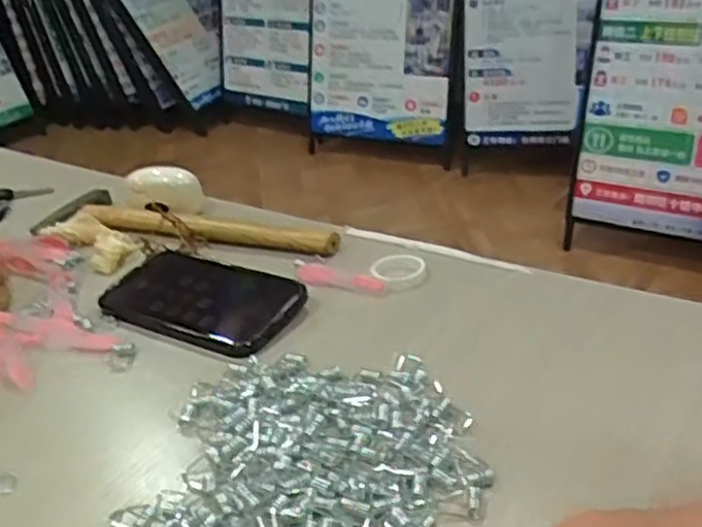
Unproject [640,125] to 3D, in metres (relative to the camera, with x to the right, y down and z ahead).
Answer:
(0.773, -0.367, 1.994)

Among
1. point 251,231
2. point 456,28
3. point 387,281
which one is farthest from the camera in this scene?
point 456,28

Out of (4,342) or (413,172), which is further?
(413,172)

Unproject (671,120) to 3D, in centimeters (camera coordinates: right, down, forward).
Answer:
(82.3, -36.6, 191.7)

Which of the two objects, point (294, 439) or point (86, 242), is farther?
point (86, 242)

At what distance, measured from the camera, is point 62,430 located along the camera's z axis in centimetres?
45.0

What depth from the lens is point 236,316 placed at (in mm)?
514

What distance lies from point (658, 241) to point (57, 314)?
1.83m

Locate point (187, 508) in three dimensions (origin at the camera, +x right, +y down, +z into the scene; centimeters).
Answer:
(-7.8, 11.8, 36.6)

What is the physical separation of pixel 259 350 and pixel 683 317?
0.890 ft

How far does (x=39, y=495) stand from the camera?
0.40 metres

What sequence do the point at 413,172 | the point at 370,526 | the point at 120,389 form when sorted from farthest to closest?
the point at 413,172, the point at 120,389, the point at 370,526

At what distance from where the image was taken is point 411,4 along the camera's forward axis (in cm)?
265.8

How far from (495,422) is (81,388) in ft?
0.85

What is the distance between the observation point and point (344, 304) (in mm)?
524

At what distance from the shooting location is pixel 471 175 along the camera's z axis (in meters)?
2.77

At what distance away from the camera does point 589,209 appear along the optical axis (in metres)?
2.06

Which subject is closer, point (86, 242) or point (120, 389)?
point (120, 389)

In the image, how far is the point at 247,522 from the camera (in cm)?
35.5

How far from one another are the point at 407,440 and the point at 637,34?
5.903ft

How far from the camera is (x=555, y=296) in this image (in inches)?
19.91

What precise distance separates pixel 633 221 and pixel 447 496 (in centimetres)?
182.6

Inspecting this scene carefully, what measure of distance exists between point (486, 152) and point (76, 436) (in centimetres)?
243.1
